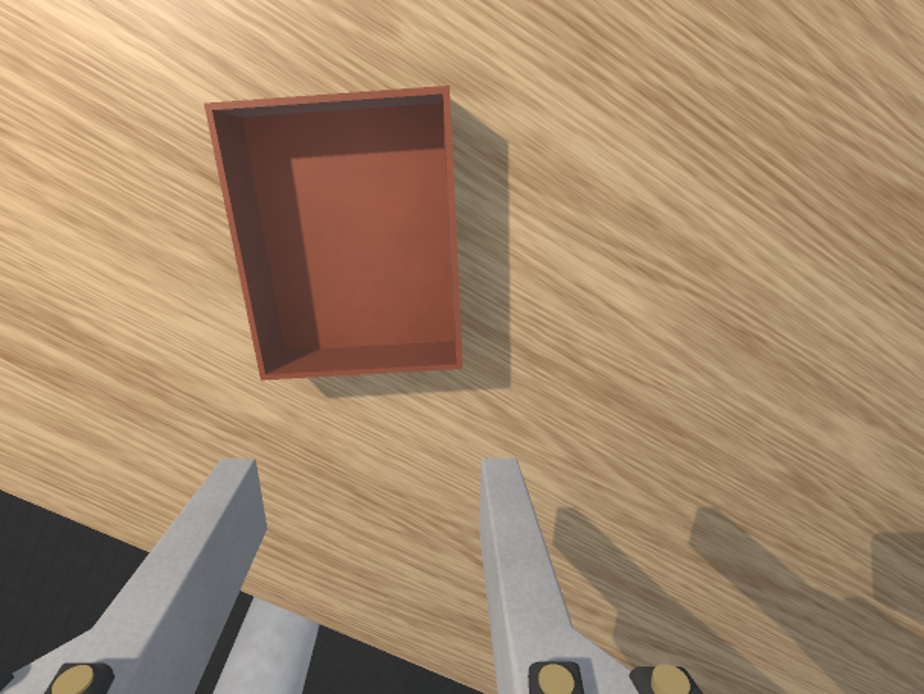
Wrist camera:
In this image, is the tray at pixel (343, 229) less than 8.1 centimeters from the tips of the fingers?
No.
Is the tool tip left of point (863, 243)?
Yes.
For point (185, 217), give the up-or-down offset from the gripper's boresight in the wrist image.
Target offset 4.8 centimeters up.
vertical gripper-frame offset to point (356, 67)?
Looks like 10.9 centimeters up.
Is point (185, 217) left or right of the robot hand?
I'd say left.
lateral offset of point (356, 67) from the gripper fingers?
1.8 centimeters to the left or so.
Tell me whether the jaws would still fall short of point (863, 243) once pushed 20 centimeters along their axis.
No.
